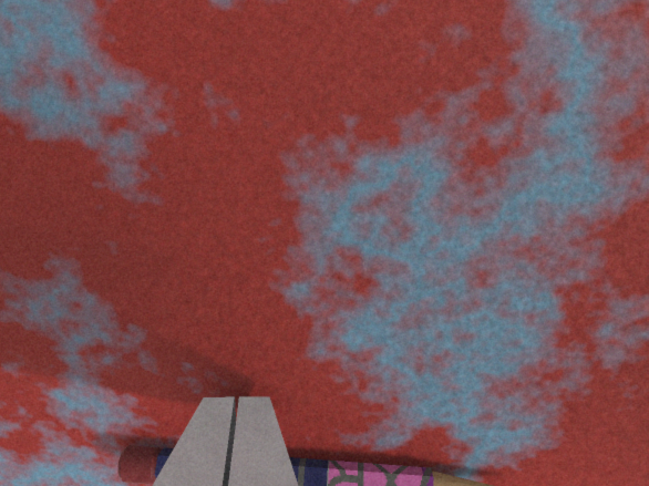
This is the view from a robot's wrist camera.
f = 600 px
(1) Side of the pencil with respect to the end effector: left or right?
Solution: right
(2) Quick one: in the hand's frame, is the pencil up or down from the tool line, and how far?
Solution: down by 0.7 inches
(3) Lining up with point (3,424) — what's the left/right and up/down move for the gripper?
Solution: left by 2.3 inches / down by 0.6 inches
